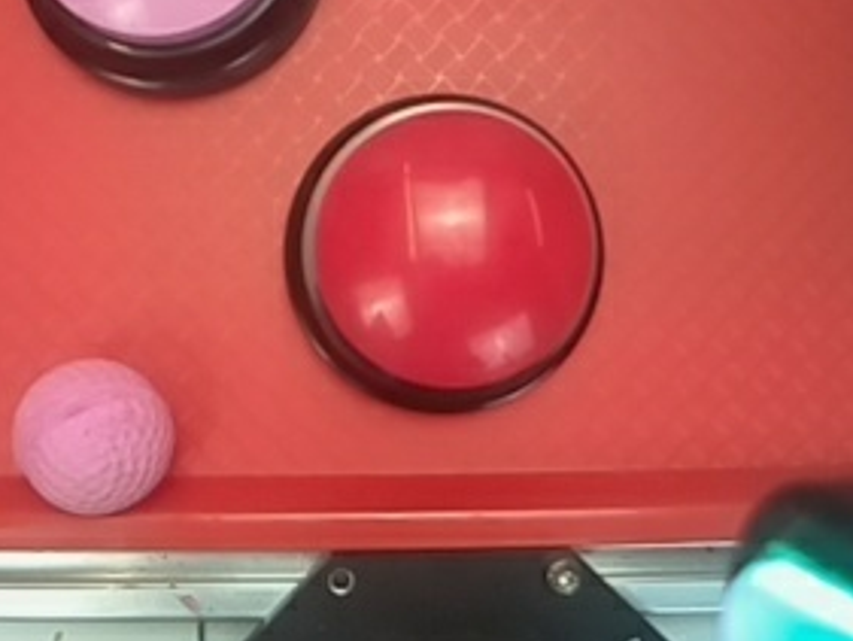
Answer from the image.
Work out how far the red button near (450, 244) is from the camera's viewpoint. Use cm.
Approximately 24.7 centimeters
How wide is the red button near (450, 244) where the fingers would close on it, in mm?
Approximately 79 millimeters
